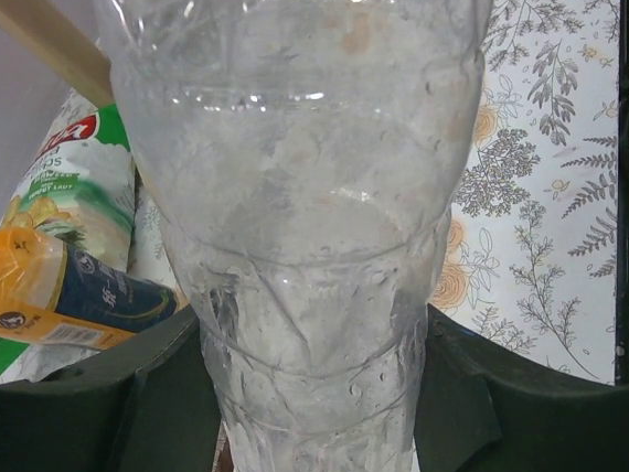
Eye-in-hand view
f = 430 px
depth at the spot at pixel (573, 139) (meters) ... 0.33
extra camera distance the spot at pixel (580, 167) compared to the spot at pixel (371, 168) (meters) ... 0.24
more distant: the spot at pixel (273, 282) or the spot at pixel (198, 377) ... spot at pixel (198, 377)
